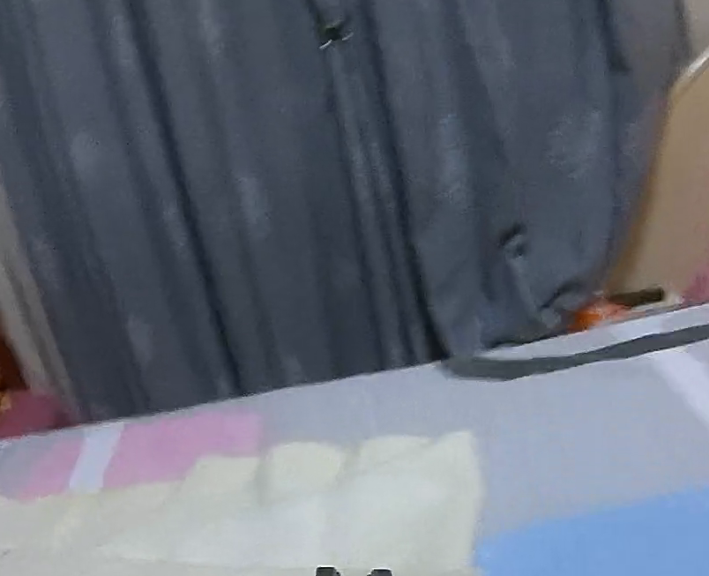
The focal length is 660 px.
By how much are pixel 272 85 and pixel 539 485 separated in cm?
101.2

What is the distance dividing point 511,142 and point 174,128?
0.585 m

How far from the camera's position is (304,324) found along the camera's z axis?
1259mm

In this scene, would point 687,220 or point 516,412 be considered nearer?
point 516,412

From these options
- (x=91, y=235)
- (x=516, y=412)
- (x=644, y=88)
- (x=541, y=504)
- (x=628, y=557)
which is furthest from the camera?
(x=91, y=235)

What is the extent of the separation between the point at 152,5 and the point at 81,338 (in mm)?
665

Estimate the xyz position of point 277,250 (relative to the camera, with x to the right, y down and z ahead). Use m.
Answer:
(-0.142, -0.072, 1.216)

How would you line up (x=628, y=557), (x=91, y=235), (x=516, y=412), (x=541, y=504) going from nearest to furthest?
1. (x=628, y=557)
2. (x=541, y=504)
3. (x=516, y=412)
4. (x=91, y=235)

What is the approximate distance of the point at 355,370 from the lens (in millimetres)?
1300

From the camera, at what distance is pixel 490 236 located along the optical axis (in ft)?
3.732

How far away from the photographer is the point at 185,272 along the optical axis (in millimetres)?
1199

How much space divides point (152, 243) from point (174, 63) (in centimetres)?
33.8

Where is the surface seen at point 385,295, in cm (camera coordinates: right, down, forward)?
(5.8, 1.3, 122.5)

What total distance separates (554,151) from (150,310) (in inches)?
31.10

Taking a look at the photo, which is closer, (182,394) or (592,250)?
(592,250)

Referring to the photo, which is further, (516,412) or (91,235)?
(91,235)

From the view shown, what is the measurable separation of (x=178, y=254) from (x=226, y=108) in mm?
282

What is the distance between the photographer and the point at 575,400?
0.336m

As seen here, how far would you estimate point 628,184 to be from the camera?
1.075 m

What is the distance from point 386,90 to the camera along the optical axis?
1109 mm

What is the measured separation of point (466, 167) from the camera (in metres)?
1.118

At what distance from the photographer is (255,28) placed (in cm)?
111.6

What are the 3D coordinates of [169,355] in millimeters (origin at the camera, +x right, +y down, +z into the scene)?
(-358, 122, 1231)
